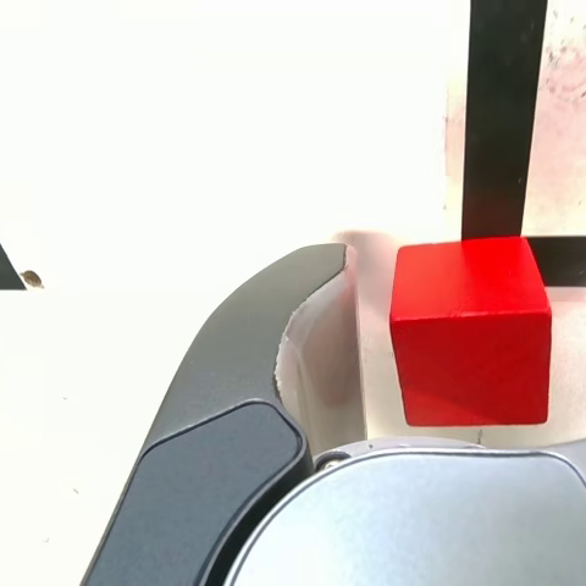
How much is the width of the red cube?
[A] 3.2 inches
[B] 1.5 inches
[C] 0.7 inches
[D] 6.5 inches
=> [B]
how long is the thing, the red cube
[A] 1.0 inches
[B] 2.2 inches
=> [B]
